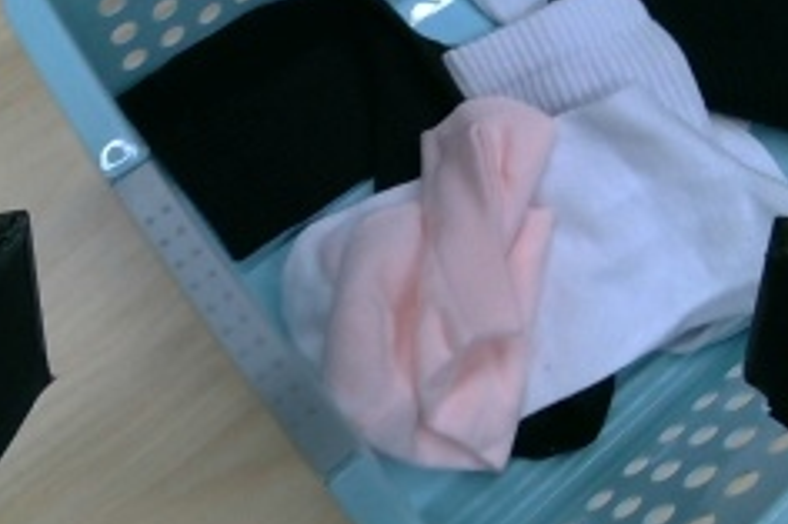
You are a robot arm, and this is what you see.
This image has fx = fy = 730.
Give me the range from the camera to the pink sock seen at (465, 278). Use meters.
Somewhere near 0.205m.
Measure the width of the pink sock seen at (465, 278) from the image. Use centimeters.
About 6.4cm across.
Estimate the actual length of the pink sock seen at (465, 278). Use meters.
I'd put the pink sock seen at (465, 278) at 0.111m.
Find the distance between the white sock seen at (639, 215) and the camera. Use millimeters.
About 228mm.
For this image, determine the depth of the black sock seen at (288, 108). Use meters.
Close to 0.251m.
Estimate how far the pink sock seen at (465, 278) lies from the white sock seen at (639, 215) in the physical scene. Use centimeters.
Just about 6.6cm.
